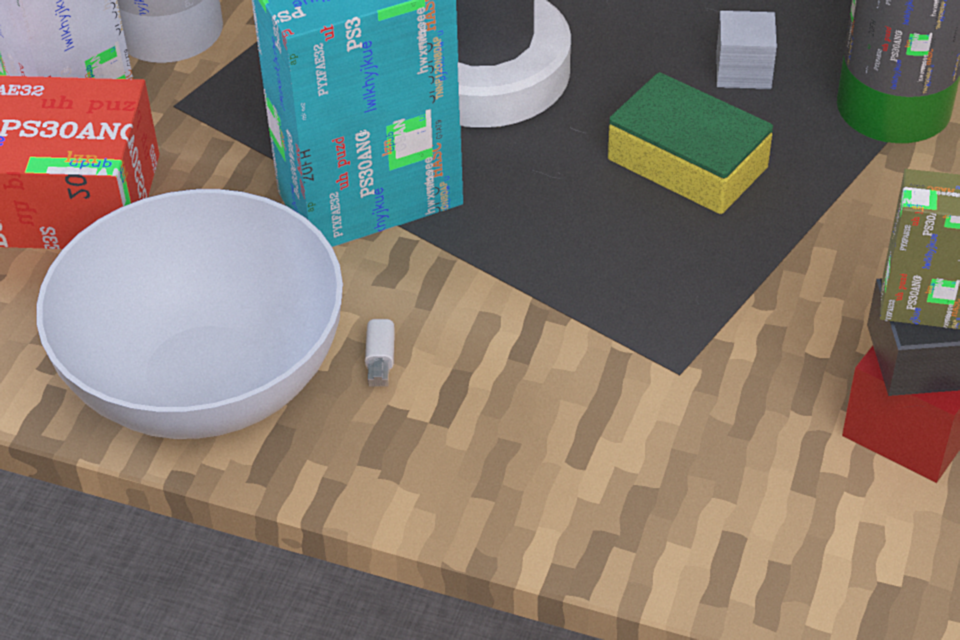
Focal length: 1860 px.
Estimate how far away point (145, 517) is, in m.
2.19
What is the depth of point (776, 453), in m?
1.05
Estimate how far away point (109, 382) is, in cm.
107.4
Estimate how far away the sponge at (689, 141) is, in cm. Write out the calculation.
Actual span: about 9.8 cm
Edges: (619, 108), (758, 174)
Apparent span = sqrt((758 - 619)^2 + (174 - 108)^2) = 154 px
Distance from the camera = focal length * actual span / apparent span = 1860 * 9.8 / 154 = 118.4 cm
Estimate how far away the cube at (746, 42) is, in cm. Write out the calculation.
Actual span: about 5.0 cm
Edges: (745, 87), (747, 12)
Apparent span = sqrt((747 - 745)^2 + (87 - 12)^2) = 75 px
Distance from the camera = focal length * actual span / apparent span = 1860 * 5.0 / 75 = 124.0 cm
